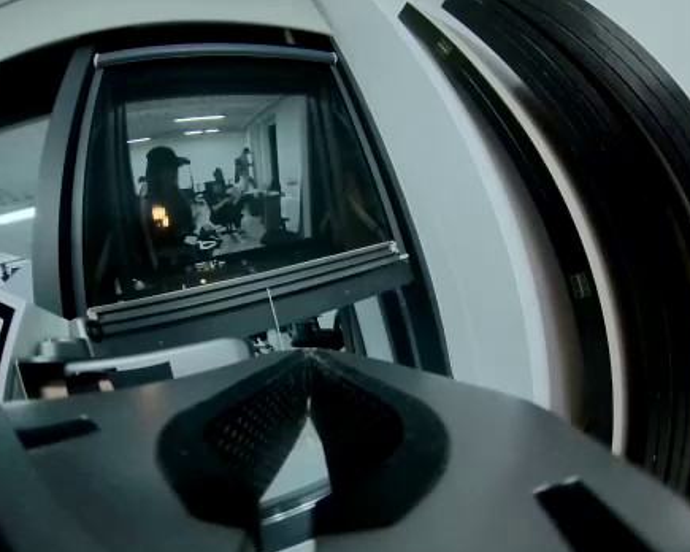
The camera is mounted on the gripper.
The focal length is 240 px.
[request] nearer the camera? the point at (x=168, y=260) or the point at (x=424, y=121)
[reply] The point at (x=168, y=260), I think.
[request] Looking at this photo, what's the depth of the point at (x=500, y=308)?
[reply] 553 mm or so.
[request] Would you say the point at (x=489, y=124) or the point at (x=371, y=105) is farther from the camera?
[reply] That's the point at (x=371, y=105).
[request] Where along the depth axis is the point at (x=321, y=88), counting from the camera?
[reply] Approximately 715 mm.
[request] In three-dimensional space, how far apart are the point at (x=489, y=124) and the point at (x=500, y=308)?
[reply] Around 443 mm.
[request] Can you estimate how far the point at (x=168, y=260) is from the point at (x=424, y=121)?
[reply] Just about 753 mm.
